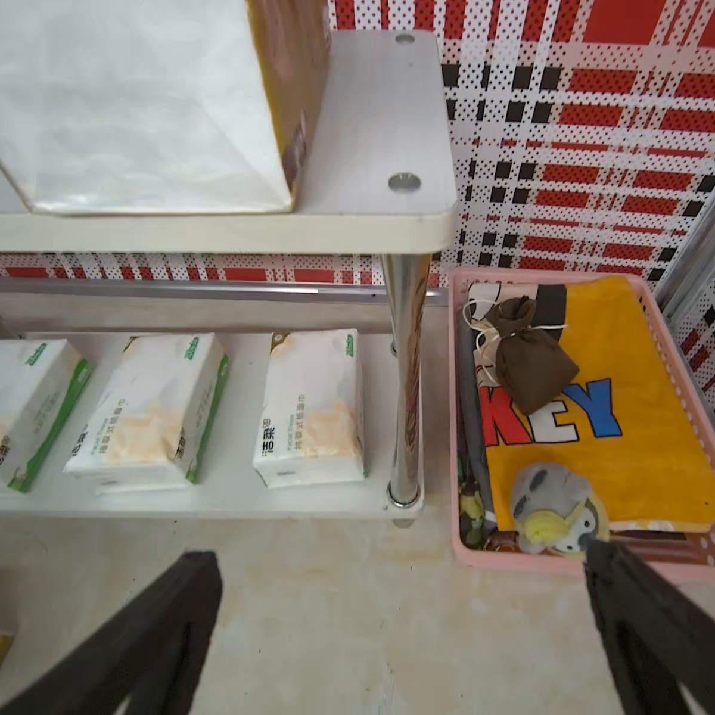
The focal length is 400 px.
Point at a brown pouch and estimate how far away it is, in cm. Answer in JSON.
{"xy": [537, 368], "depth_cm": 40.9}
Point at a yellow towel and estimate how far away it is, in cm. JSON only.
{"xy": [616, 430], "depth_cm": 39.5}
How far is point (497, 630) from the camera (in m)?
0.36
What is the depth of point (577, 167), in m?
0.51
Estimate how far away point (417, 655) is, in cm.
35.1
